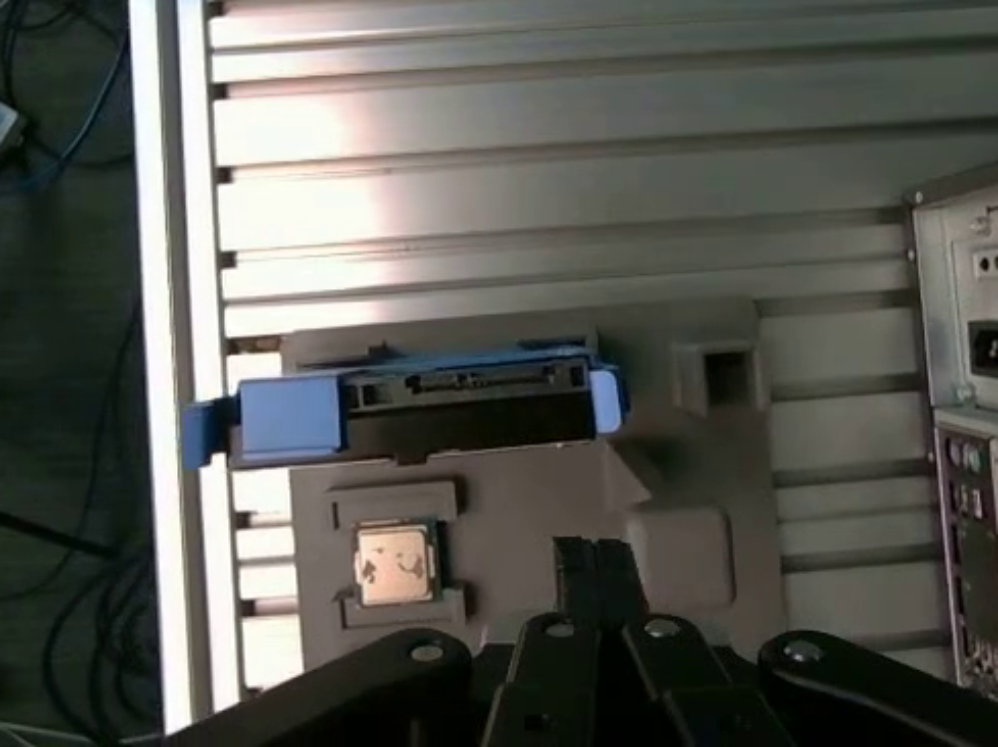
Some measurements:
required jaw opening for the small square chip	35 millimeters
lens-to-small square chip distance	349 millimeters
